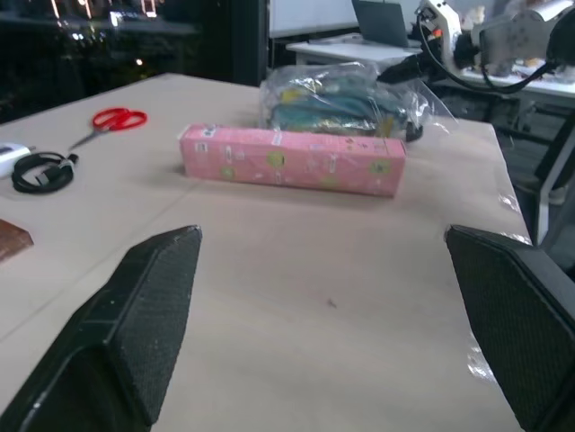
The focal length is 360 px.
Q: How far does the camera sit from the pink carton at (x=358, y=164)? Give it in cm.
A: It's roughly 39.5cm from the lens.
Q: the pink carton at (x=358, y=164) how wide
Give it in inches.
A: Probably around 2.4in.
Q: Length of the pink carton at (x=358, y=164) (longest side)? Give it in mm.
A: 252mm, roughly.
